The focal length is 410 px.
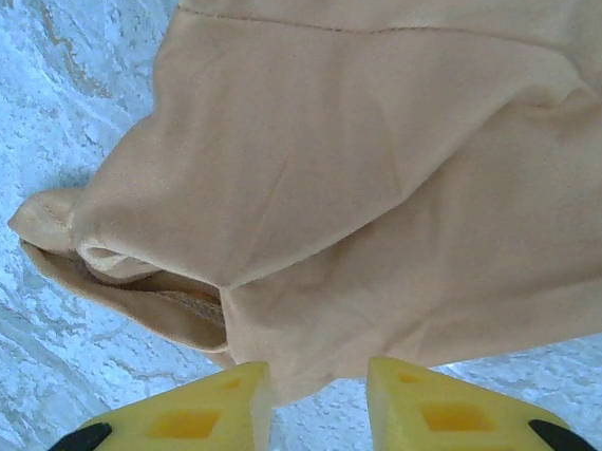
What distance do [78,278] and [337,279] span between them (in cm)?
8.4

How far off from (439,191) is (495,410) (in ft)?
0.22

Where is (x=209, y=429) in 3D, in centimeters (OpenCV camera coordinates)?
(-1.6, 3.6, 7.3)

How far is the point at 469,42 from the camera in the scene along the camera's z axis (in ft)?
0.35

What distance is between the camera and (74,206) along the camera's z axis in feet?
0.40

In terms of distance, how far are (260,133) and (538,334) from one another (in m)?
0.10

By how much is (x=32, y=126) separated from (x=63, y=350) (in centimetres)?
8.4

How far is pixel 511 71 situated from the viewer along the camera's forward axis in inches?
4.12

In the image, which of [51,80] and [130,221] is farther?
[51,80]

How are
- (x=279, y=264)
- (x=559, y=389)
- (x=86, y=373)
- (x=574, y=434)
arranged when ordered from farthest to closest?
(x=86, y=373), (x=559, y=389), (x=279, y=264), (x=574, y=434)

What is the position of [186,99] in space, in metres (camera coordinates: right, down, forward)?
(-0.032, -0.035, 0.114)

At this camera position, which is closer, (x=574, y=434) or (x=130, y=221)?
(x=574, y=434)

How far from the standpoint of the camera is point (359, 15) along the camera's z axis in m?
0.11

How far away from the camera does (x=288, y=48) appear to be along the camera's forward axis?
11.3cm

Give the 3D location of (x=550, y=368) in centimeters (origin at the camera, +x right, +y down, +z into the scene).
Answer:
(8.1, 4.6, 13.0)

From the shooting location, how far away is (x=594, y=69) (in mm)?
106

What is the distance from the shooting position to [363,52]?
0.365 ft

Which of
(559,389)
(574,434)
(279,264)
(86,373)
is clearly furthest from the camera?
(86,373)

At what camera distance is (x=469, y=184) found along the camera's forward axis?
0.382 ft

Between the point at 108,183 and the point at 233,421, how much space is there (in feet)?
0.25

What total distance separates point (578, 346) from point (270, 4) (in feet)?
0.46

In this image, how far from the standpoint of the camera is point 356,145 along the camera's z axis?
111 millimetres

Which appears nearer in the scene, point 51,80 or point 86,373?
point 51,80
